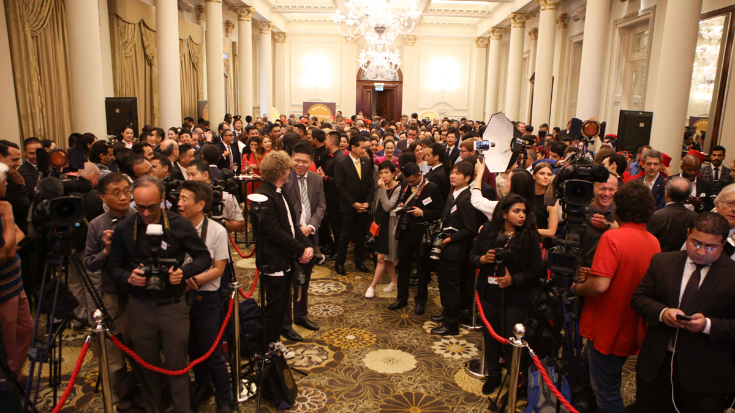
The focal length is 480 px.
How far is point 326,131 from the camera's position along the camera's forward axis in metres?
9.32

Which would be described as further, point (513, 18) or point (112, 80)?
point (513, 18)

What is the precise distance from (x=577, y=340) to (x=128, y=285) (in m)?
2.80

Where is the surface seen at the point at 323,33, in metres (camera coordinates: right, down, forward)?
(-2.18, -8.60, 23.67)

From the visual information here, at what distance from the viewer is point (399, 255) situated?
5133mm

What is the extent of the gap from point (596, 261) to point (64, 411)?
3735 millimetres

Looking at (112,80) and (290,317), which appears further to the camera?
(112,80)

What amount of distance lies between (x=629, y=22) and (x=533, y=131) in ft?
11.7

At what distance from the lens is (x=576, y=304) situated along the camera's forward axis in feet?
10.7

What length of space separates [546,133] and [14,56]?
442 inches

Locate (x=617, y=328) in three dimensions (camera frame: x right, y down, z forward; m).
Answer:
(1.52, 0.74, 2.89)

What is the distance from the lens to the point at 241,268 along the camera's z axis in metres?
6.39

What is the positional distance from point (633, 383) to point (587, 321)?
1.30 m

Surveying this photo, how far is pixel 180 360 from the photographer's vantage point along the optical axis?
2.96 m

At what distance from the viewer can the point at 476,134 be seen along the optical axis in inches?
287

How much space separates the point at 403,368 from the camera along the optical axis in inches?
160

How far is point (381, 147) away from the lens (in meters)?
9.31

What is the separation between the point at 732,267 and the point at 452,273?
233 cm

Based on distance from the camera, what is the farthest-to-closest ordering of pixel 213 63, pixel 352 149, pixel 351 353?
pixel 213 63, pixel 352 149, pixel 351 353

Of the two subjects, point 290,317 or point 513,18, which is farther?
point 513,18

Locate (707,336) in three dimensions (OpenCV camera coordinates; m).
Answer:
(1.78, 0.68, 2.48)

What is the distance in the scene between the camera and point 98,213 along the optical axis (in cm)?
388

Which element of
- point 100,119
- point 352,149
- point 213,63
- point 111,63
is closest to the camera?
point 352,149
